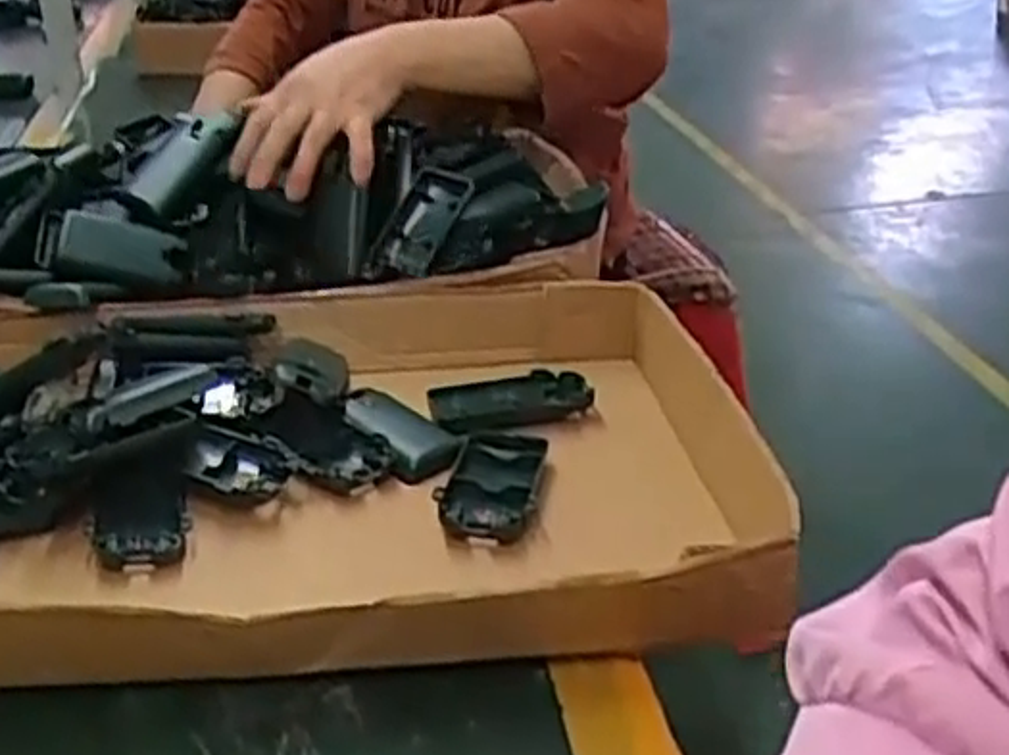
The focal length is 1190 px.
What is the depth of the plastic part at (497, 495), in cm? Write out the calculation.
Opposite edges: (433, 491), (540, 491)
Actual size ≈ 5.7 cm
Size in pixels = 540 - 433 = 107 px
Depth = focal length · actual size / size in pixels = 1190 · 5.7 / 107 = 63.4 cm
